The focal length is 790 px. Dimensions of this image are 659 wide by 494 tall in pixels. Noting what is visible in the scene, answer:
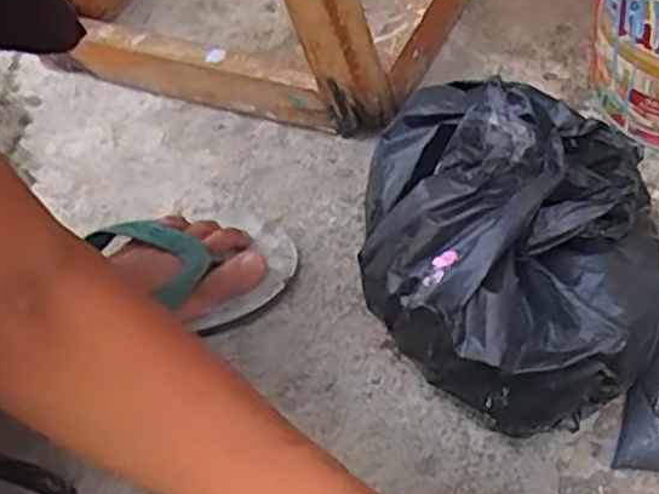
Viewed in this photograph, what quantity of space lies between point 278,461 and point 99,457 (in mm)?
74

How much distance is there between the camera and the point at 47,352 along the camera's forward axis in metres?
0.355

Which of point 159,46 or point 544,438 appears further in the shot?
point 159,46

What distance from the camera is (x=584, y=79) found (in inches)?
26.01

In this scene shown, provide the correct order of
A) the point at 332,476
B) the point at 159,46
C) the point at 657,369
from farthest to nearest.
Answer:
the point at 159,46
the point at 657,369
the point at 332,476

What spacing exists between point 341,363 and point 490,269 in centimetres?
15.7

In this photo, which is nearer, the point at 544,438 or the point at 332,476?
the point at 332,476

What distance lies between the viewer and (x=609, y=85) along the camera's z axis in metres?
0.600

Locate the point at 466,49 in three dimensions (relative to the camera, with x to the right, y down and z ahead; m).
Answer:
(0.126, -0.179, 0.701)

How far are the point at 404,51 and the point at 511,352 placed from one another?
314 millimetres

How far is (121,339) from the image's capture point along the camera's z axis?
36.1 cm

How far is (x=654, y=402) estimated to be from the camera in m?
0.470

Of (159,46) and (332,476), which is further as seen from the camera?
(159,46)

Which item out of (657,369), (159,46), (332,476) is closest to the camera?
(332,476)

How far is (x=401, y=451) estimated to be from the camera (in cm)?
52.1

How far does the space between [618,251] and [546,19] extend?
326mm

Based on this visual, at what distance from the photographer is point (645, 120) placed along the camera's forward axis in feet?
1.915

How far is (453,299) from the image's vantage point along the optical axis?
0.451 meters

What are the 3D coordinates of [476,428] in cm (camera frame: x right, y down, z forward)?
(9.9, 12.1, 51.6)

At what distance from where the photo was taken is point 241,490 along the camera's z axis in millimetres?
354

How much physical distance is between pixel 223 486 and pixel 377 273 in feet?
0.598

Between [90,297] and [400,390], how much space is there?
0.246 meters

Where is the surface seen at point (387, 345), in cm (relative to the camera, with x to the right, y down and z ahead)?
(4.4, 7.0, 56.7)
